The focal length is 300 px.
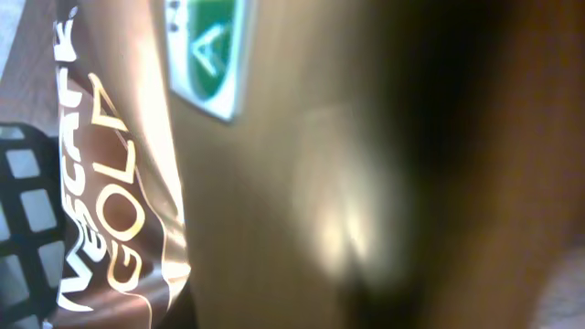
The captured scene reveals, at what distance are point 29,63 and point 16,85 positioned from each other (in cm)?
5.3

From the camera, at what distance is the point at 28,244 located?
6.77 inches

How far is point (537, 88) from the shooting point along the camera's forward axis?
0.262 feet

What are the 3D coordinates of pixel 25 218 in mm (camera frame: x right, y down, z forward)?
(-158, 33, 175)

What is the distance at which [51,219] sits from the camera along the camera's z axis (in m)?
0.184

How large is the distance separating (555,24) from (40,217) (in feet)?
0.834

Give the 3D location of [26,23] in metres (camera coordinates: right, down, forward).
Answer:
(-0.253, -0.135, 0.283)

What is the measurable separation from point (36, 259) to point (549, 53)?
251 millimetres

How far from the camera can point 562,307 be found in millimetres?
83

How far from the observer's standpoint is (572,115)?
0.077 meters

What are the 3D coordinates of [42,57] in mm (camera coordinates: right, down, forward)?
(-232, -100, 275)

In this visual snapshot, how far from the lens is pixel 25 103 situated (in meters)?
0.319

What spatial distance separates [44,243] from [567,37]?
254 millimetres

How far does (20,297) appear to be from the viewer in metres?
0.162

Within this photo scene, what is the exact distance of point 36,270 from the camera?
0.170 meters

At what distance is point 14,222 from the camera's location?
171 mm
